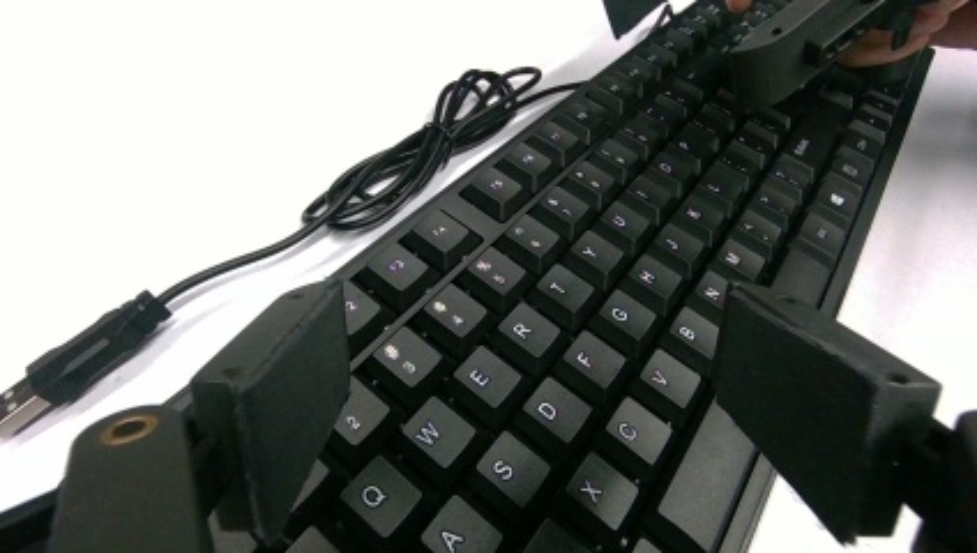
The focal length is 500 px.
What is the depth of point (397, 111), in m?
0.227
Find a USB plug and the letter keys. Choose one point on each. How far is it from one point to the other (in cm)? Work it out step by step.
USB plug: pixel (70, 372), depth ~ 12.9 cm
Letter keys: pixel (542, 346), depth ~ 13.8 cm
Offset in the image plane ~ 12.4 cm
Depth offset = 13.8 - 12.9 = 0.9 cm
Total distance = sqrt(offset in the image plane**2 + depth offset**2) = sqrt(12.4**2 + 0.9**2) = 12.4 cm
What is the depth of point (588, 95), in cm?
22.0
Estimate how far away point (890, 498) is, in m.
0.063
